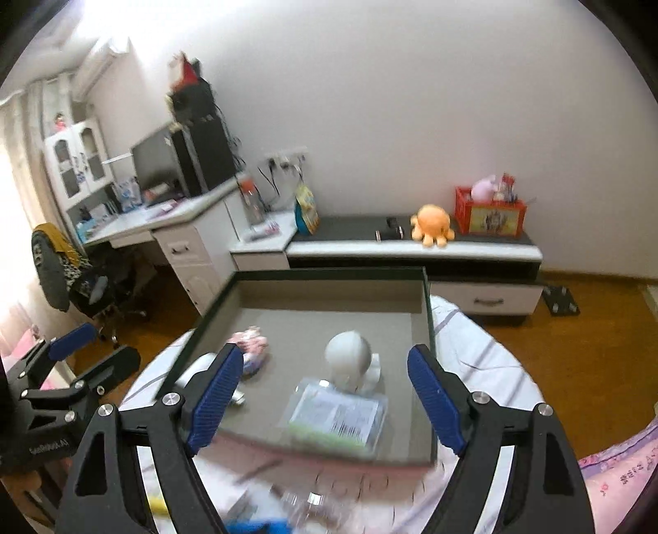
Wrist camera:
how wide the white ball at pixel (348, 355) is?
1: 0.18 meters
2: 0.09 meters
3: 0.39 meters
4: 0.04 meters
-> 4: 0.04 meters
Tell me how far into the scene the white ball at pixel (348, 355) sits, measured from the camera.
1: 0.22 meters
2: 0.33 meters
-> 1: 0.22 meters
